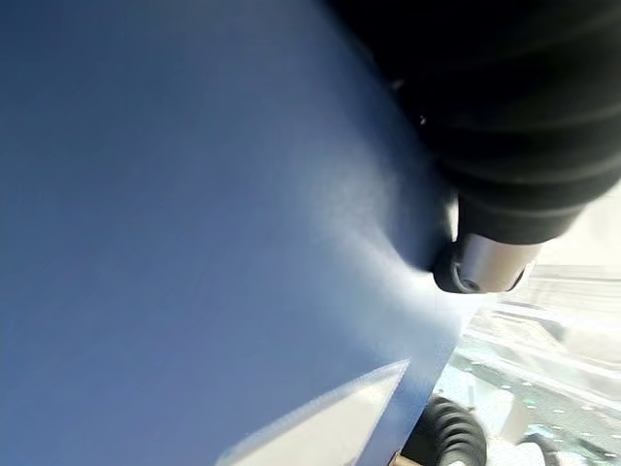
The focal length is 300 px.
Of the two, the surface at x=383, y=406 and the surface at x=196, y=325, the one nearest the camera is the surface at x=196, y=325.
In the real scene, the surface at x=74, y=279 and the surface at x=604, y=87 are separated by 4 inches, point to point.
Seen from the camera, of the surface at x=135, y=349 and the surface at x=14, y=177 the further one is the surface at x=135, y=349.
The camera is separated from the surface at x=74, y=279 by 2 inches.
